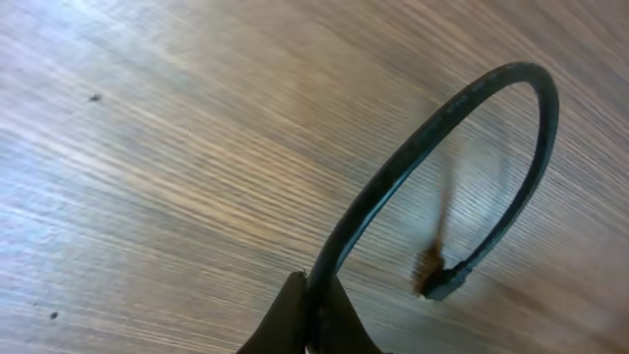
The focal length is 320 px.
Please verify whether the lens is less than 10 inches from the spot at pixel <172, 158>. yes
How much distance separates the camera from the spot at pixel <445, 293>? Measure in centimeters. 18.6 centimeters
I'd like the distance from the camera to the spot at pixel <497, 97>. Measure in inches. 6.2 inches
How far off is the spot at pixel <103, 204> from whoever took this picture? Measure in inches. 5.3 inches
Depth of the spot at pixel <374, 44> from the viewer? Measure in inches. 5.4 inches
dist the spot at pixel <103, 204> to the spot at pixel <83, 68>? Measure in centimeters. 5.5 centimeters
